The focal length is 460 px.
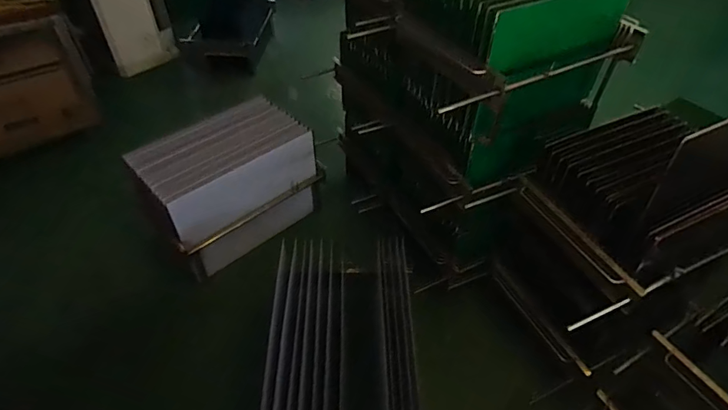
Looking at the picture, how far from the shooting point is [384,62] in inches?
60.32

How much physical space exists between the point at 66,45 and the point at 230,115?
1157 mm

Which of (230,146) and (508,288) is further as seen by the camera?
(230,146)

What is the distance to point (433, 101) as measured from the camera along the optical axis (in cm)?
132.5

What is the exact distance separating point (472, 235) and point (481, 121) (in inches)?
17.66

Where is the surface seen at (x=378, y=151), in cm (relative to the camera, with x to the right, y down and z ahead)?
(5.8, -21.6, 184.1)

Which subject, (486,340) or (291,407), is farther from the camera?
(486,340)

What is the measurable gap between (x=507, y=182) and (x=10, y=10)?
233.5 cm

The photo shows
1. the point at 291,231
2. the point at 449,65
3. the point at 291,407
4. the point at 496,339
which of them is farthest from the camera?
the point at 291,231

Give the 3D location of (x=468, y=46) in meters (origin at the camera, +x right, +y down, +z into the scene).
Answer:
(0.248, -0.375, 1.081)

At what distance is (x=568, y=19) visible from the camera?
105.1cm

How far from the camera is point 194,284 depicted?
1816mm

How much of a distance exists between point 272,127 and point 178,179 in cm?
41.6

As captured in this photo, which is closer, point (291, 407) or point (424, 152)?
point (291, 407)

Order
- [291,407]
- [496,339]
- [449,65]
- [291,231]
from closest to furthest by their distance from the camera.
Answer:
[291,407] < [449,65] < [496,339] < [291,231]

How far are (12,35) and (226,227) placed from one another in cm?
149.2

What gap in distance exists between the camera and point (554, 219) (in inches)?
46.72

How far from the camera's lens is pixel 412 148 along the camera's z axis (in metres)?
1.535

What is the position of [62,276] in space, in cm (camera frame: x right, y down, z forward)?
(-127.3, 30.2, 192.5)

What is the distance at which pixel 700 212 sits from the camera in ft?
3.351

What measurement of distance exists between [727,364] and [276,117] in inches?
66.44

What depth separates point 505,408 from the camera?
1.285m

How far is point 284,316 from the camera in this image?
1.149m
